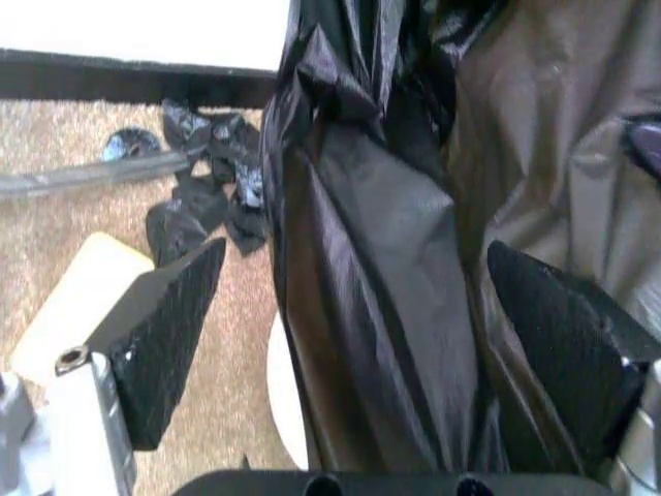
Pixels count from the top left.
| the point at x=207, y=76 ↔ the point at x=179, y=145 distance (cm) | 7 |
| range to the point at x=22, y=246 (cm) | 33 |
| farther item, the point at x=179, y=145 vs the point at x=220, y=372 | point at x=179, y=145 |
